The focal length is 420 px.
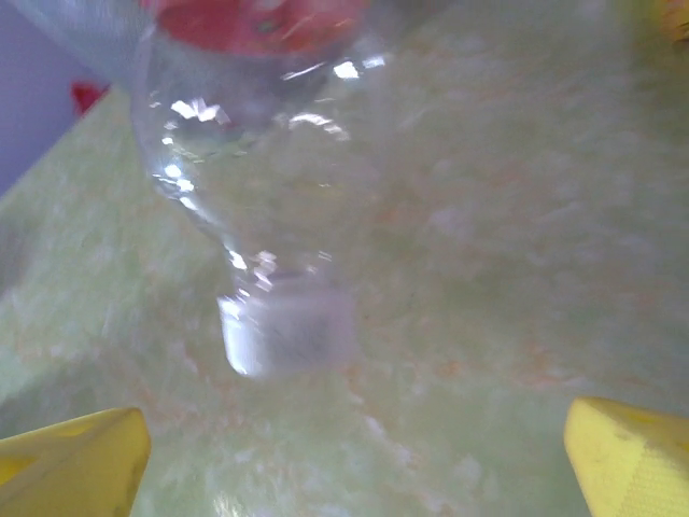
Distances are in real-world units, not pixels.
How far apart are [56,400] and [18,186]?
310mm

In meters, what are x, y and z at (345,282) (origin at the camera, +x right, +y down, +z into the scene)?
(-0.002, 0.017, 0.308)

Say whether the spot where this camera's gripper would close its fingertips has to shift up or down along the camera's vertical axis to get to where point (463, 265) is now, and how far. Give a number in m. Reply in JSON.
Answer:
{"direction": "up", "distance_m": 0.032}

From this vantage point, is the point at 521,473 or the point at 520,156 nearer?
the point at 521,473

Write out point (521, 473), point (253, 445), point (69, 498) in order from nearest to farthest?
point (69, 498), point (521, 473), point (253, 445)

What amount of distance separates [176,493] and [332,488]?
113 millimetres

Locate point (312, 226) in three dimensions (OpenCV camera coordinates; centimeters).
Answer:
(-2.8, -2.6, 33.6)

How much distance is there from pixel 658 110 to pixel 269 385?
32.8cm

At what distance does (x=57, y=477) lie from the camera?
0.068 meters

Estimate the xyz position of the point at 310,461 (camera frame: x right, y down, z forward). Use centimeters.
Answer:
(-2.3, 12.7, 26.3)

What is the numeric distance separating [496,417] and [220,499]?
18.4 centimetres

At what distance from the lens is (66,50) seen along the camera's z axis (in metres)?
0.544

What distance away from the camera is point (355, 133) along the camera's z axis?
1.189 ft

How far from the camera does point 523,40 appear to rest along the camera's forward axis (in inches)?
13.71

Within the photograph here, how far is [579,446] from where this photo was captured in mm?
89

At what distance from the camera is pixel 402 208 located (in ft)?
1.045

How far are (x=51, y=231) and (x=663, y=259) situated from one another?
1.808ft

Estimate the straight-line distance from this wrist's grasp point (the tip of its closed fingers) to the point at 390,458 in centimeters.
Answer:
17.8

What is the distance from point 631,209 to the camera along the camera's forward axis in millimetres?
263

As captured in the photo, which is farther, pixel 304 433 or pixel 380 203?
pixel 380 203

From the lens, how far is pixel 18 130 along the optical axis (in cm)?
55.1

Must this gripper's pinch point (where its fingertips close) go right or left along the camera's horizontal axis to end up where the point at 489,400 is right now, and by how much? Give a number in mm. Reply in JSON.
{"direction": "right", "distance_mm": 81}

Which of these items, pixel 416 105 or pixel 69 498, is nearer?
pixel 69 498

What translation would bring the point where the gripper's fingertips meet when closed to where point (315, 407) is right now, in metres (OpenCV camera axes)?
(-0.023, 0.061, 0.183)

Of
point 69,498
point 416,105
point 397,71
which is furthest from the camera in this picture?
point 397,71

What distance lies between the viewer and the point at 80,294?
395 millimetres

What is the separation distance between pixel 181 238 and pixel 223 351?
0.124m
